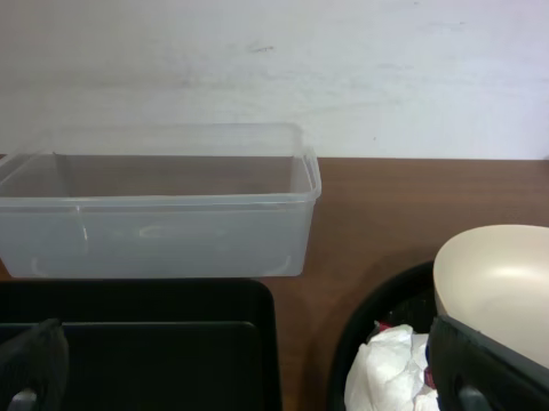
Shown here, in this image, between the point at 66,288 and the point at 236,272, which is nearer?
the point at 66,288

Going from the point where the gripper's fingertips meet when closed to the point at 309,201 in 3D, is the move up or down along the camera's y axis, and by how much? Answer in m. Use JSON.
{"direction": "up", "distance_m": 0.037}

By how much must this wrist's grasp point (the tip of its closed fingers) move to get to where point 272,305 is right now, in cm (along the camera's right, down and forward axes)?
(0.6, 4.0, 18.0)

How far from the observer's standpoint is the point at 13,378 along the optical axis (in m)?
0.07

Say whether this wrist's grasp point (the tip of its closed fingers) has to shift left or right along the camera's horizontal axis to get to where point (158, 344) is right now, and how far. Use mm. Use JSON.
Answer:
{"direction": "left", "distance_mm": 85}

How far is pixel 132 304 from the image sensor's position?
0.29 metres

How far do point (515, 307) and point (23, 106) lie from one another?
2.318ft

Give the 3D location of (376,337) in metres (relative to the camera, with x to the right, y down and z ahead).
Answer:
(0.064, 0.083, 0.238)

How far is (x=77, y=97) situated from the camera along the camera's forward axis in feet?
1.86

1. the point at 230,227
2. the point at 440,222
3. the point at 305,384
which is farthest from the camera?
the point at 440,222

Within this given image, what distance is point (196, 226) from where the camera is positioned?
31.3cm

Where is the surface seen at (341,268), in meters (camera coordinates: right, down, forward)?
(0.067, 0.064, 0.380)

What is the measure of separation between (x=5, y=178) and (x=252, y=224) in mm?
254

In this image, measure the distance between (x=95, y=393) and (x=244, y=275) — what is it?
15.9 cm

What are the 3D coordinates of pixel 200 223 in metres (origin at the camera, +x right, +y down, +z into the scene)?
(-0.063, 0.015, 0.310)

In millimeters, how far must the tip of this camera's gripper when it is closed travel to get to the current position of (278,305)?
246

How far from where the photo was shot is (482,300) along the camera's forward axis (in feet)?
1.10

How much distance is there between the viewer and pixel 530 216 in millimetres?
475

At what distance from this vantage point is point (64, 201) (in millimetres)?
289

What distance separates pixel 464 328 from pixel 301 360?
222mm

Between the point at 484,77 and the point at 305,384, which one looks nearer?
the point at 305,384

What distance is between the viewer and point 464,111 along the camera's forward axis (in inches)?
22.98

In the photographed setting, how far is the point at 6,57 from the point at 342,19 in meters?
0.50

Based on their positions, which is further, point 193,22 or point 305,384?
point 193,22

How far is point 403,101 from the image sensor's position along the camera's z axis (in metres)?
0.57

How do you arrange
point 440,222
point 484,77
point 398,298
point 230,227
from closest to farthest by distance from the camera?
1. point 230,227
2. point 398,298
3. point 440,222
4. point 484,77

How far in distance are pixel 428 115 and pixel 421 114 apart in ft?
0.04
